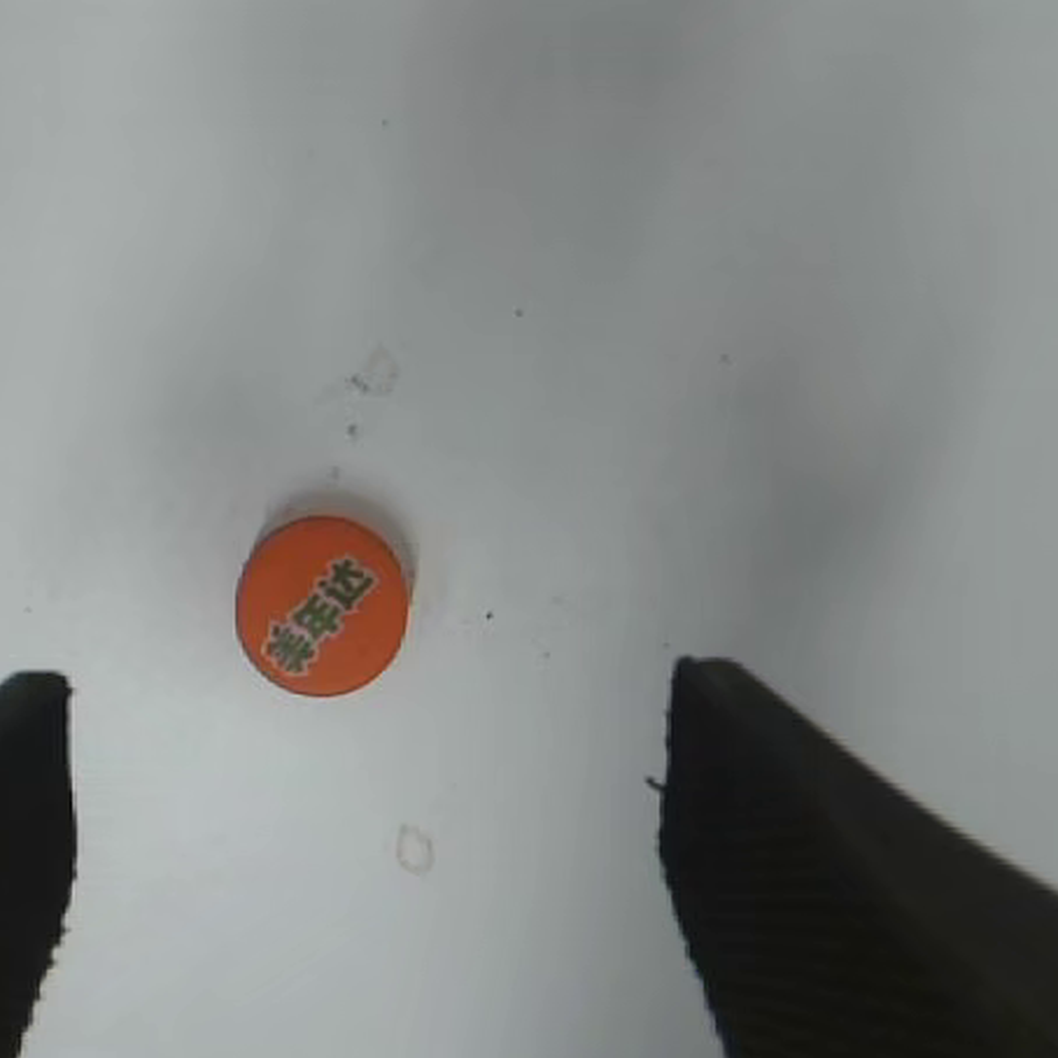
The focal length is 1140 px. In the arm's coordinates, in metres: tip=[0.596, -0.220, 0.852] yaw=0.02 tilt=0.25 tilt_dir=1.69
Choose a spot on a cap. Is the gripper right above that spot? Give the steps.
Cap: pixel (320, 602)
Where the gripper would land: (379, 611)
Gap right in the picture ≈ -0.009 m
Gap up in the picture ≈ 0.001 m
Picture right, in the arm's axes = (cos(yaw), sin(yaw)) = (cos(0.02), sin(0.02)) = (1.000, 0.020)
Picture up, in the arm's axes = (-sin(yaw), cos(yaw)) = (-0.020, 1.000)
Move = gap right × picture right + gap up × picture up = -0.009 × (1.000, 0.020) + 0.001 × (-0.020, 1.000) = (-0.009, 0.001) m
Goal = tip + move = (0.596, -0.220) + (-0.009, 0.001) = (0.587, -0.219) m
Distance to move = √((-0.009)² + 0.001²) = 0.009 m
Lined up (within 0.02 m)? 0.009 < 0.02, so yes
